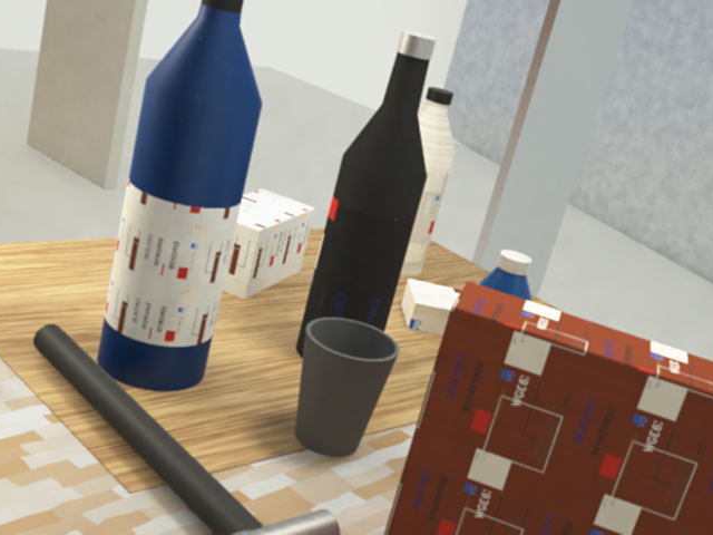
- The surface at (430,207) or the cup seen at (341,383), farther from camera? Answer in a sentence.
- The surface at (430,207) sits farther back.
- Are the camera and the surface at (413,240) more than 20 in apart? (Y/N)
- Y
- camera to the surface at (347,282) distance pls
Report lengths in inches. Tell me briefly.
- Close to 34.8 in.
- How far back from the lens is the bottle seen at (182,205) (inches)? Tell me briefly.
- About 29.5 in from the camera.
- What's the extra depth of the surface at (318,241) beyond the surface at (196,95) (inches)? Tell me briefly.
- Looks like 20.7 in.
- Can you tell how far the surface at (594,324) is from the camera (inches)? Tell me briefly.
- Roughly 24.5 in.
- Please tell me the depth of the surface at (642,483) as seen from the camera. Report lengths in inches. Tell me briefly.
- Maybe 23.1 in.
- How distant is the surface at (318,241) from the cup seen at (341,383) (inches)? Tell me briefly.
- 20.5 in or so.
